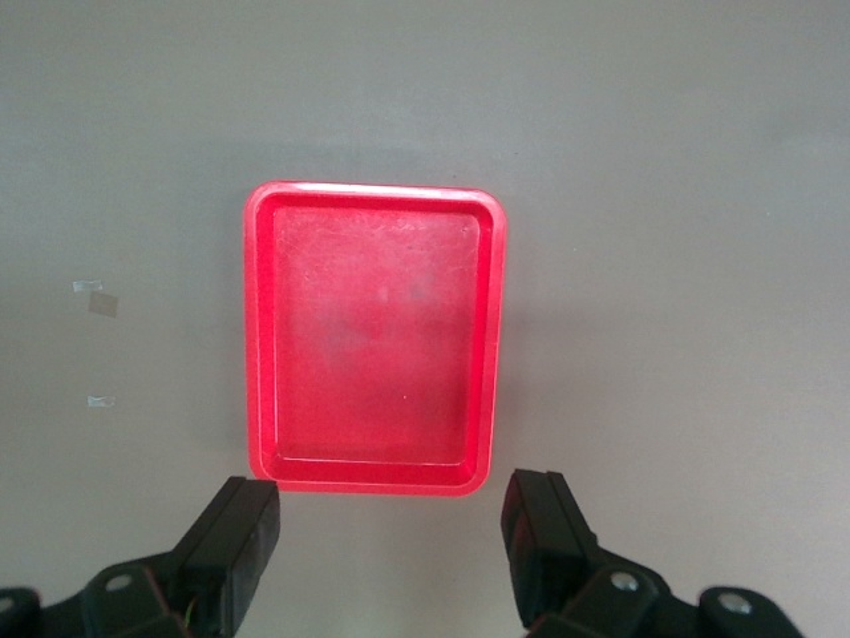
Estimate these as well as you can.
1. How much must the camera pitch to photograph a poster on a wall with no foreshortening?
80°
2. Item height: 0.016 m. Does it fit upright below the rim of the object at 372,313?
yes
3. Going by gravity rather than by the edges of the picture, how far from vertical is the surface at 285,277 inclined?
90°
